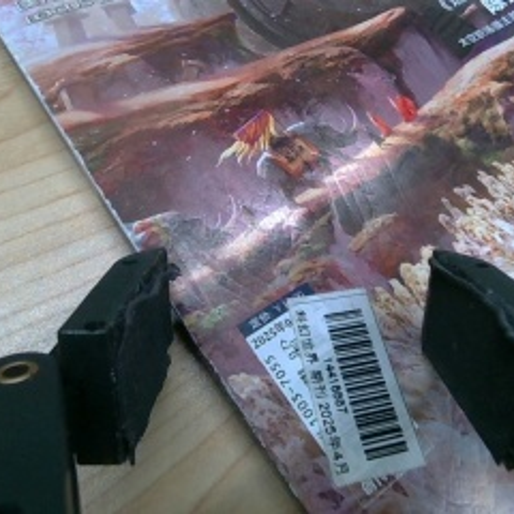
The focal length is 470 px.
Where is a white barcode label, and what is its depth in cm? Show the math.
Location: (367, 433)
Edges: (324, 295), (380, 477)
Size in pixels = sqrt((380 - 324)^2 + (477 - 295)^2) = 190 px
Real size: about 4.2 cm
Depth = focal length * real size / size in pixels = 470 * 4.2 / 190 = 10.4 cm
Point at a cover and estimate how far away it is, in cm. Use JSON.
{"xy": [313, 138], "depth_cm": 13.6}
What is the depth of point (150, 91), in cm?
14.2
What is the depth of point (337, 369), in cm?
10.6
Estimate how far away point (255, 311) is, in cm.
11.1
